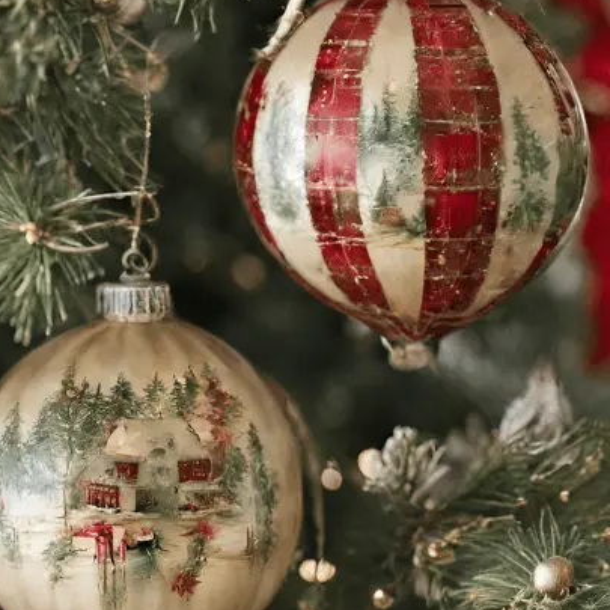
The range from the camera to the string hanger at column 140, row 207 is fifty-eight centimetres.
